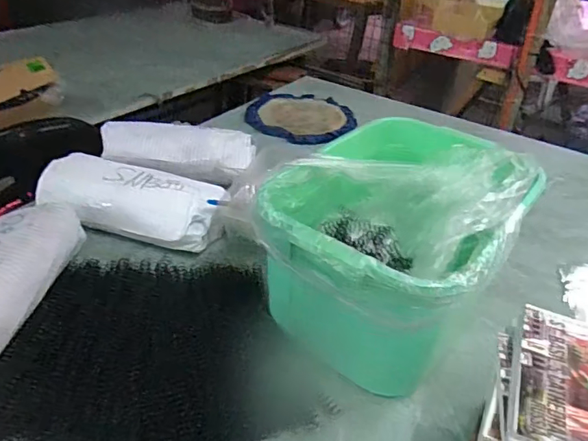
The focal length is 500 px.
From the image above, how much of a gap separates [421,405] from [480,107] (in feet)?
6.753

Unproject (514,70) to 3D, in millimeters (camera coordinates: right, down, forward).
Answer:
(875, -597, 1968)

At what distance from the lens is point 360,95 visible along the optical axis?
1.310 metres

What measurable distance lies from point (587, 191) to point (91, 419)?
0.978 metres

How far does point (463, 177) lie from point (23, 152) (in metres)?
1.119

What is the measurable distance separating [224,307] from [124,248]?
190 millimetres

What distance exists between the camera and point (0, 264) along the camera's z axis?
0.563 m

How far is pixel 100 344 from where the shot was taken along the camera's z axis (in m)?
0.550

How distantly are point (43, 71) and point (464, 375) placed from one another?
135.9cm

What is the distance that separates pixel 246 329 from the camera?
1.945 ft

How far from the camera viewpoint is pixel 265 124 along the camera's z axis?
1140mm

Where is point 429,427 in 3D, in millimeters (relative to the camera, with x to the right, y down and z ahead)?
(142, 217, 519)

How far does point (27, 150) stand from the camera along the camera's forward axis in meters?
1.270

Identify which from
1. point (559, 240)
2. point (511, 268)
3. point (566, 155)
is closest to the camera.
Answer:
point (511, 268)

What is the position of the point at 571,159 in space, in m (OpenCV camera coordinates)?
(0.629, -0.138, 1.123)

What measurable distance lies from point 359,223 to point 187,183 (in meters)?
0.262

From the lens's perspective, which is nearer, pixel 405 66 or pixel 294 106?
pixel 294 106

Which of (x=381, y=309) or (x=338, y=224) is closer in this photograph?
(x=381, y=309)

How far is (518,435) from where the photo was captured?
1.193 ft

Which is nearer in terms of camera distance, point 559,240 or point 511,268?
point 511,268

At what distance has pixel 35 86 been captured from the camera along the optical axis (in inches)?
54.90

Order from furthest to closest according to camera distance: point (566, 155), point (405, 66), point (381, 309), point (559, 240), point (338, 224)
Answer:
point (405, 66), point (566, 155), point (559, 240), point (338, 224), point (381, 309)

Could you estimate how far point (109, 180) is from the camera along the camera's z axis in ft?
2.471
